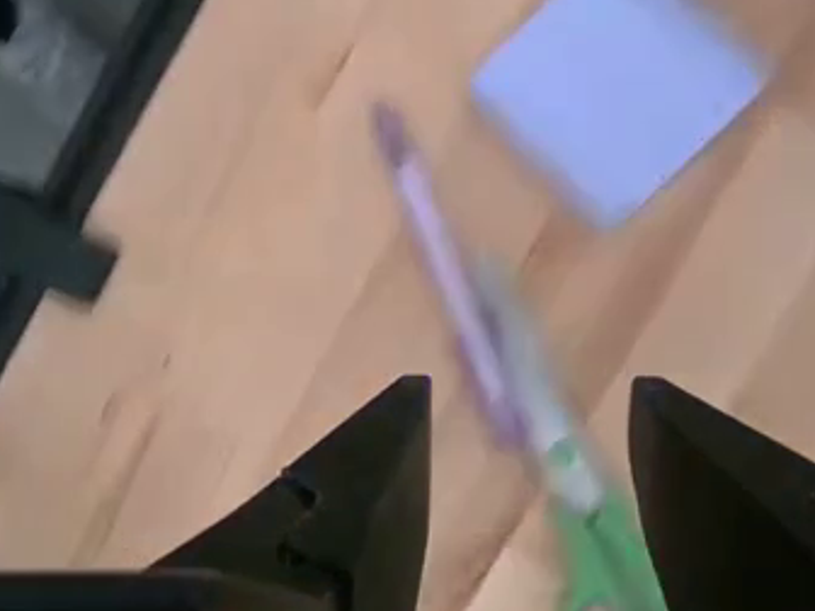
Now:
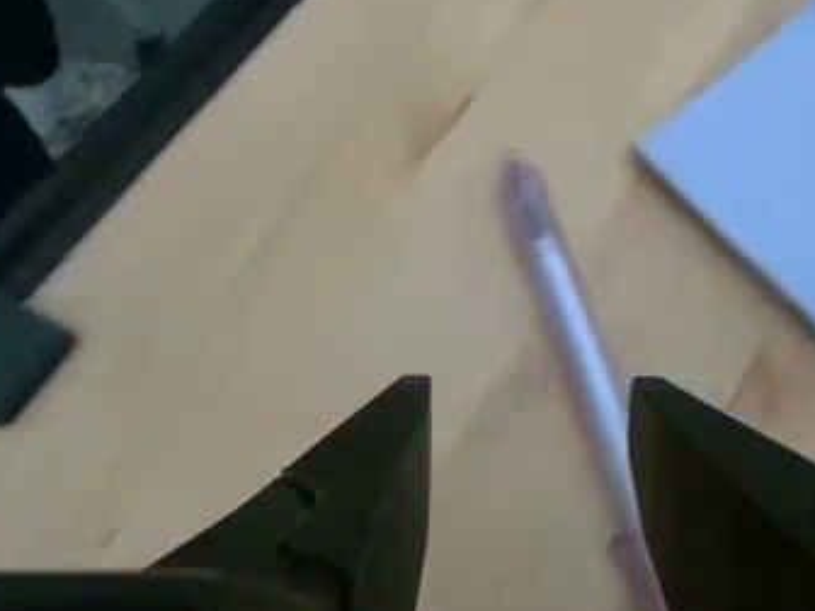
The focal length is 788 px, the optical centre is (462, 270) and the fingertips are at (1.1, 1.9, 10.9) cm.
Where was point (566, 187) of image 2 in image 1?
[419, 118]
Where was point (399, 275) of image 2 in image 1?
[312, 189]
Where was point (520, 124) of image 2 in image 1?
[385, 71]
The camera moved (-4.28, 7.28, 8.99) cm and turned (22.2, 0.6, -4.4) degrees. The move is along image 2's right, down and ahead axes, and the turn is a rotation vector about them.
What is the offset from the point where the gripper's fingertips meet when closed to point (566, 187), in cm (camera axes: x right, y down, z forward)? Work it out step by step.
Match in image 1: (419, 118)
Lens distortion: small
With the camera's turn undone = (419, 118) rotated by (-22.2, -0.6, 4.4) degrees = (411, 424)
Disparity in y = 424 − 187 = 237 px
Pixels from centre = 424 − 270 = 154 px
Depth = (focal length × move down − pixels from centre × move ahead) / disparity = (788 × 7.28 − 154 × 8.99) / 237 = (5736.64 − 1384.46) / 237 = 4352.18 / 237 = 18.4 cm
Right of the camera = (x − centre x) × depth / focal length = (566 − 462) × 18.4 / 788 = 2.4 cm
Down from the camera = (y − centre y) × depth / focal length = (187 − 270) × 18.4 / 788 = -1.9 cm
From the fingertips = (right, down, depth) − fingertips = (2.4, -1.9, 18.4) − (1.1, 1.9, 10.9) = (1.3, -3.8, 7.5) cm
Between the fingers? no
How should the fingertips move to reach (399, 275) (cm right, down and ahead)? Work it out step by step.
Match in image 1: (312, 189)
Lens distortion: small
With the camera's turn undone = (312, 189) rotated by (-22.2, -0.6, 4.4) degrees = (293, 488)
Disparity in y = 488 − 275 = 213 px
Pixels from centre = 488 − 270 = 218 px
Depth = (focal length × move down − pixels from centre × move ahead) / disparity = (788 × 7.28 − 218 × 8.99) / 213 = (5736.64 − 1959.82) / 213 = 3776.82 / 213 = 17.7 cm
Right of the camera = (x − centre x) × depth / focal length = (399 − 462) × 17.7 / 788 = -1.4 cm
Down from the camera = (y − centre y) × depth / focal length = (275 − 270) × 17.7 / 788 = 0.1 cm
From the fingertips = (right, down, depth) − fingertips = (-1.4, 0.1, 17.7) − (1.1, 1.9, 10.9) = (-2.5, -1.8, 6.8) cm
Between the fingers? no
